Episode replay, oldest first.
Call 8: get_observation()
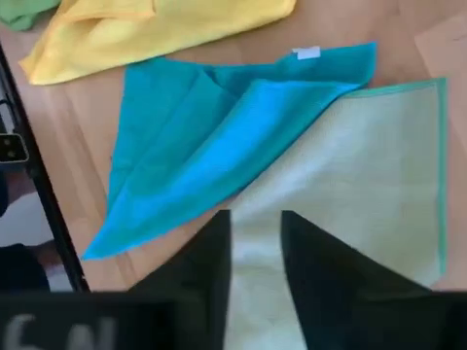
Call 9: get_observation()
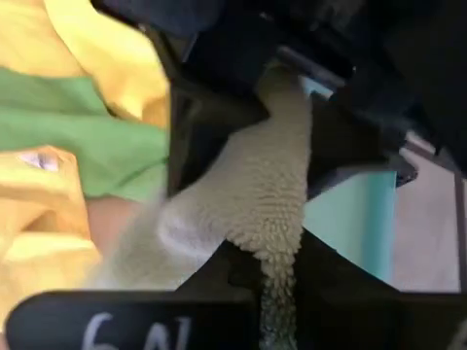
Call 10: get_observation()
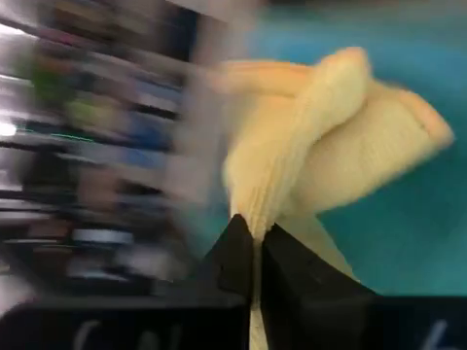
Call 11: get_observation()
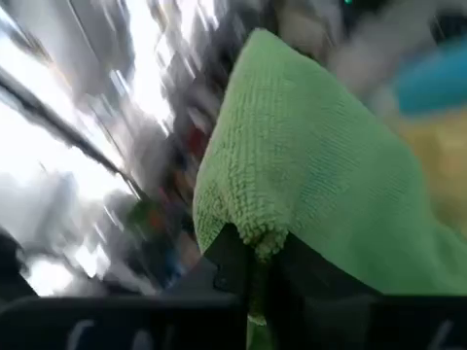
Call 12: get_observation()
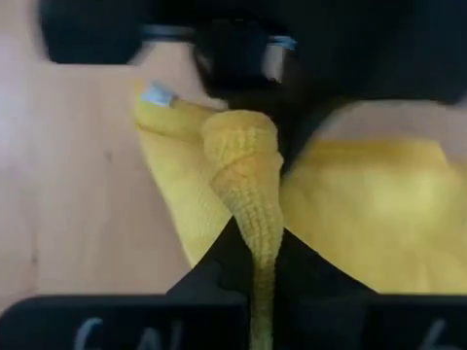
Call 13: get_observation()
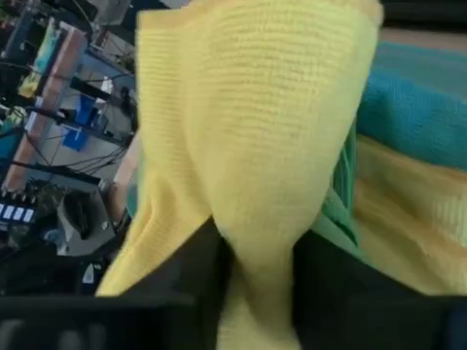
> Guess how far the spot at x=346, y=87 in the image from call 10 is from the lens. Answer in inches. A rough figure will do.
Approximately 4 inches
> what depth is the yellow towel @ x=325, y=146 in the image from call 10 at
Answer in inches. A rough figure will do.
Approximately 5 inches
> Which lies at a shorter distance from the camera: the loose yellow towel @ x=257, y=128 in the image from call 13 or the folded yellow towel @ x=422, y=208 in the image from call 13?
The loose yellow towel
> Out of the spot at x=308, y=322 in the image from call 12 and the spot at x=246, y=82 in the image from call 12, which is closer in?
The spot at x=308, y=322 in the image from call 12
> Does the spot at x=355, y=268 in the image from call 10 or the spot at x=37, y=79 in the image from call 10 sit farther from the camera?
The spot at x=37, y=79 in the image from call 10
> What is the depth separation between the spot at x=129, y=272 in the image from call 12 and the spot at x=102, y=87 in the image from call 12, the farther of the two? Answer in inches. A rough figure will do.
Approximately 2 inches
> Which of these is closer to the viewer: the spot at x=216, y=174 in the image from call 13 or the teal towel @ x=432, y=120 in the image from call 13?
The spot at x=216, y=174 in the image from call 13
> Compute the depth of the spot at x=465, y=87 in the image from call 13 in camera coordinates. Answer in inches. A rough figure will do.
Approximately 6 inches
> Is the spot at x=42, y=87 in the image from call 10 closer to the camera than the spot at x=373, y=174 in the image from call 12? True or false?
False
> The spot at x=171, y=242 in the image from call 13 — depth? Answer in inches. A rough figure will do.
Approximately 4 inches
